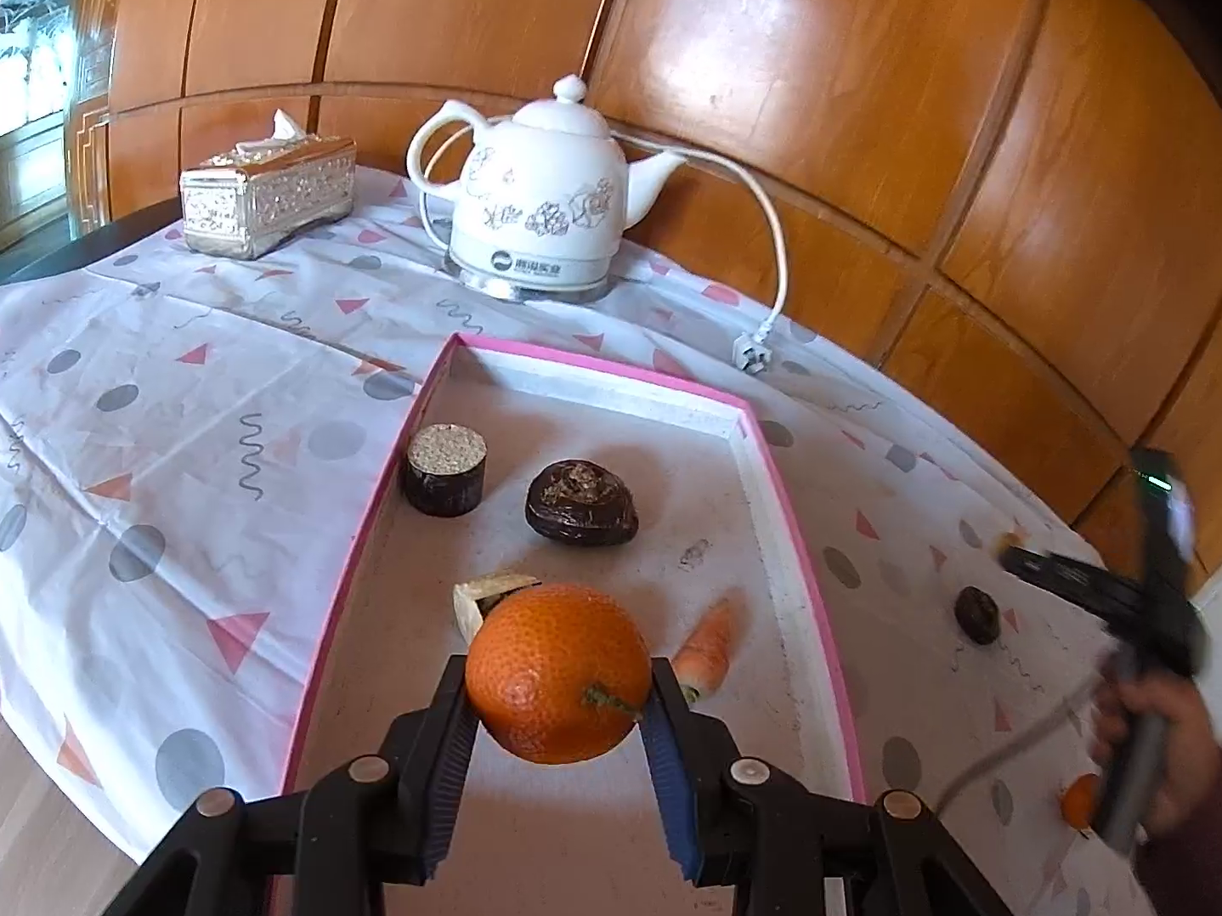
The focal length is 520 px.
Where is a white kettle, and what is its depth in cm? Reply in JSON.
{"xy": [540, 200], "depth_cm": 34.0}
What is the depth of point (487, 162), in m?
0.334
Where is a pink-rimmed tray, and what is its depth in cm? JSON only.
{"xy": [795, 621], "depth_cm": 21.7}
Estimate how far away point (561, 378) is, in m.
0.300
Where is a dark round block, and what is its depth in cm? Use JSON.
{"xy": [444, 468], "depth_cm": 21.1}
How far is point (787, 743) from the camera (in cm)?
18.8
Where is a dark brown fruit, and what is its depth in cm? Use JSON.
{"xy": [580, 502], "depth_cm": 21.9}
